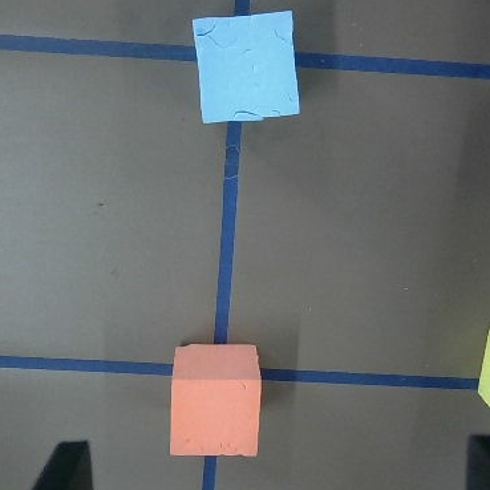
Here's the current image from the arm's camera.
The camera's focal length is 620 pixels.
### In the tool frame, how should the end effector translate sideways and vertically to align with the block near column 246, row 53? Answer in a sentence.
The alignment correction needed for the block near column 246, row 53 in the tool frame is 0.003m to the left and 0.138m up.

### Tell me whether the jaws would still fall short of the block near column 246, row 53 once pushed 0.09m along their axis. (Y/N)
Y.

